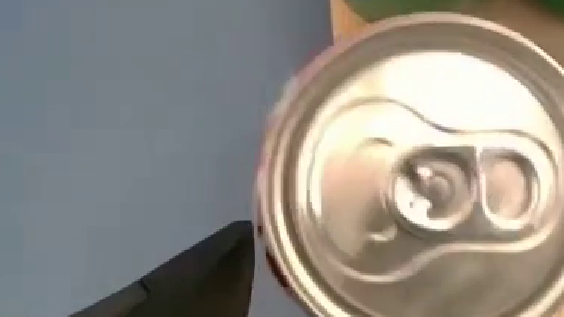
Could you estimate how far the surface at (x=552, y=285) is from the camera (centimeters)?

Its depth is about 7.0 cm.

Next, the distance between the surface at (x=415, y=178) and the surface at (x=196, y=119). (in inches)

It's about 7.3 in.

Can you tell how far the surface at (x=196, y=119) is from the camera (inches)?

It's about 9.8 in away.

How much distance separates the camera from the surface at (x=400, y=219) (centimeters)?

Somewhere near 7.4 cm.

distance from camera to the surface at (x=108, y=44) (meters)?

0.257 m.

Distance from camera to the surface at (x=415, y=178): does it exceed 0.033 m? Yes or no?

yes

